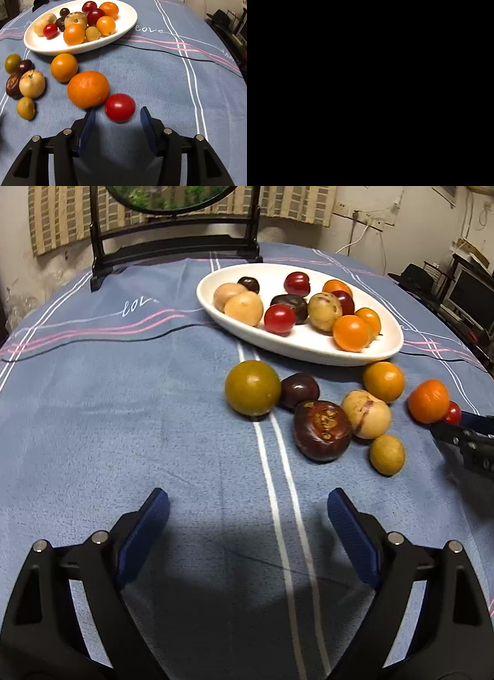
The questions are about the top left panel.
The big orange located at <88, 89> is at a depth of 10.0 centimetres.
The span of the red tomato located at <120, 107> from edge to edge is 3.1 centimetres.
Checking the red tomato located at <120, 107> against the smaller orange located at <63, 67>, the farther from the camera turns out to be the smaller orange.
